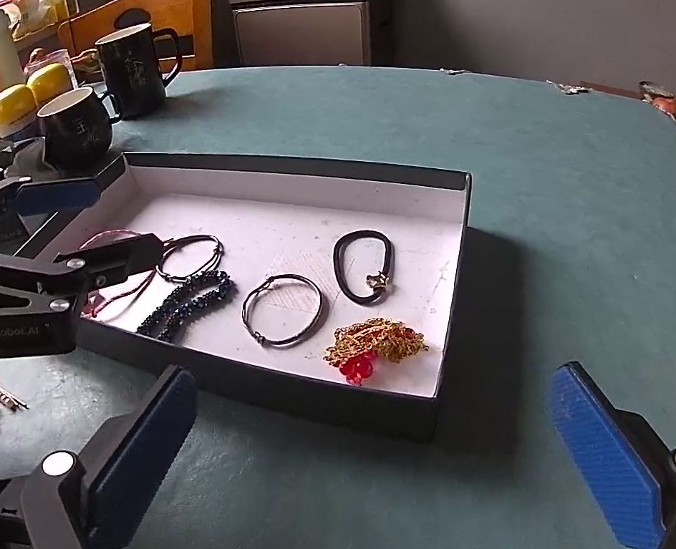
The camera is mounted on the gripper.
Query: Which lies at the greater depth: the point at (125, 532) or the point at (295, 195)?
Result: the point at (295, 195)
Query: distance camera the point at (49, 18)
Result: roughly 76.5cm
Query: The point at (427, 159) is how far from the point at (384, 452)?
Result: roughly 25.9cm
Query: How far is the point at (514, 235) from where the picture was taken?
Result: roughly 28.3cm
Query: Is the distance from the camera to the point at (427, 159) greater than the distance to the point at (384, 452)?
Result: yes
